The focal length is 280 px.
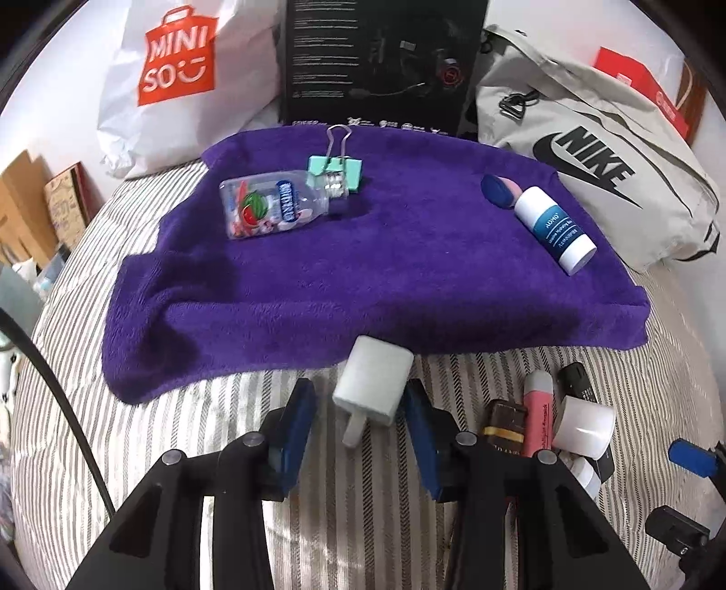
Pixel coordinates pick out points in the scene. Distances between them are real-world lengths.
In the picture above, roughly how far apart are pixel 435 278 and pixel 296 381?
0.100m

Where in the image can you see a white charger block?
(375, 386)

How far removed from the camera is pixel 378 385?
0.104 meters

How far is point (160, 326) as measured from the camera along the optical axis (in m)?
0.097

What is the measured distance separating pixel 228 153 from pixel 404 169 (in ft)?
0.521

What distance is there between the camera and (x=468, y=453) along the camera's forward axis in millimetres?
70

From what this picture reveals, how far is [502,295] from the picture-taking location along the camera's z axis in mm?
162

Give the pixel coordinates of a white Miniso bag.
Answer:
(182, 86)

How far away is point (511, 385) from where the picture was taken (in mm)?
134

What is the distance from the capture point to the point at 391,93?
9.38 inches

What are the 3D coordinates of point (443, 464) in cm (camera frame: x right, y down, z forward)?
(2.4, 4.3, 7.0)

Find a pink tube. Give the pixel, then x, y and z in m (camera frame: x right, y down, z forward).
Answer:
[538, 413], at (0.092, 0.051, 0.115)

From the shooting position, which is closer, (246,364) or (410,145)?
(246,364)

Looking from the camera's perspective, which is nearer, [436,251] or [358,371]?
[358,371]

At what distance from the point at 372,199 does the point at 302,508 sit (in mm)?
205

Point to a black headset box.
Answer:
[381,64]

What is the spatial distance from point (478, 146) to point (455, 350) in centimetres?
22.5

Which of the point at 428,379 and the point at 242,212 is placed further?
the point at 242,212

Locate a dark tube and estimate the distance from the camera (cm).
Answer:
[504, 422], 11.4 cm

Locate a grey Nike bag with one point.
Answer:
(590, 150)

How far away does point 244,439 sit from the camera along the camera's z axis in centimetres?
7.8

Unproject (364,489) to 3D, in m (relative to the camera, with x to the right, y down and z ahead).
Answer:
(0.002, 0.076, 0.104)

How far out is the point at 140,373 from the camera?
94 millimetres
